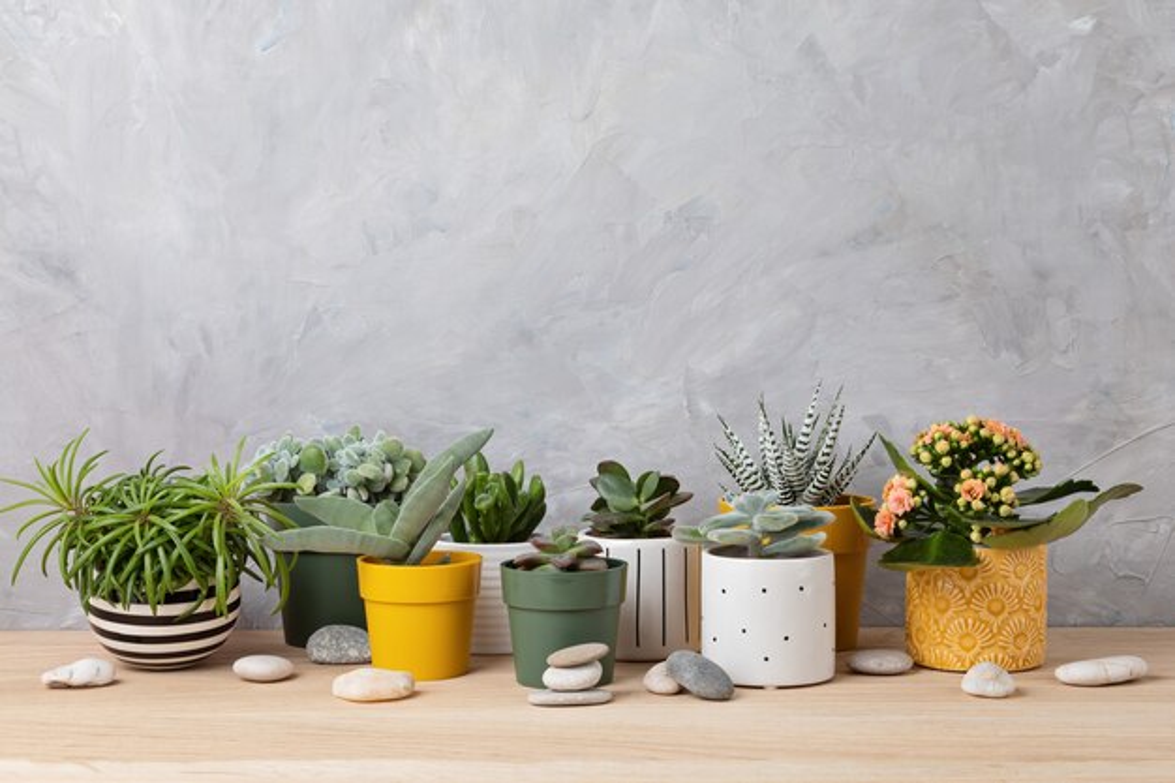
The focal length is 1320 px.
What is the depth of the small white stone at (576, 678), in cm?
114.5
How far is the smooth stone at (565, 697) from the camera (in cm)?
113.1
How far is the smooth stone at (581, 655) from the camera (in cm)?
115.4
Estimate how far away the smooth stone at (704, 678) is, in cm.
115.1
